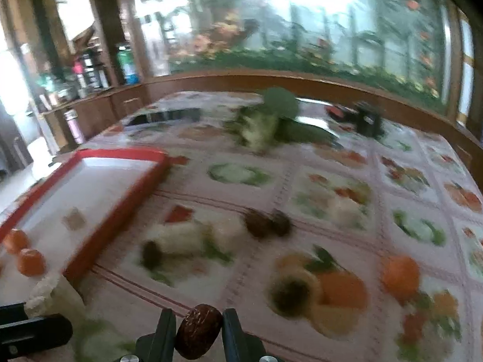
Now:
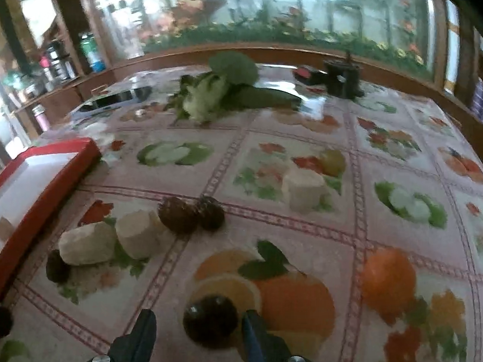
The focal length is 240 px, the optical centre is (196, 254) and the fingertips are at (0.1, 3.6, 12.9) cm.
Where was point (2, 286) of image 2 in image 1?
[81, 271]
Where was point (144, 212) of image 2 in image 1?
[227, 218]
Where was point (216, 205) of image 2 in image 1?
[286, 218]
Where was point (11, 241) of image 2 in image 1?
[99, 228]
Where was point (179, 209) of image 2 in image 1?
[261, 218]
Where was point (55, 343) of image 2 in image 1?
[150, 320]
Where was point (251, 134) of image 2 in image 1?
[300, 165]
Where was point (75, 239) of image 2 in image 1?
[175, 233]
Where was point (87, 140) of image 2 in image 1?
[159, 151]
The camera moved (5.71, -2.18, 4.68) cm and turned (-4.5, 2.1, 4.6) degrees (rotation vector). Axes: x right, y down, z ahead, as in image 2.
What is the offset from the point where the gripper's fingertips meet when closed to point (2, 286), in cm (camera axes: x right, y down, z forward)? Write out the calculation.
Same point in image 1: (81, 271)
Lens distortion: too large to triangulate
Depth by eye ~ 16.1 cm
Right of the camera ~ -17.2 cm
Down from the camera ~ 2.9 cm
From the fingertips = (right, down, depth) - fingertips = (-17.2, 2.9, 16.1) - (0.1, 3.6, 12.9) = (-17.3, -0.7, 3.2) cm
Is that point where the fingertips would close? no
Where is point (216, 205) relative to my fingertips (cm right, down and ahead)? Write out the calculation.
Same point in image 1: (286, 218)
Lens distortion: too large to triangulate
Depth by eye ~ 15.3 cm
Right of the camera = (x - centre x) * depth / focal length = (216 - 196) * 15.3 / 240 = 1.3 cm
Down from the camera = (y - centre y) * depth / focal length = (205 - 254) * 15.3 / 240 = -3.1 cm
From the fingertips = (right, down, depth) - fingertips = (1.3, -3.1, 15.3) - (0.1, 3.6, 12.9) = (1.2, -6.7, 2.4) cm
Is that point where the fingertips would close? no
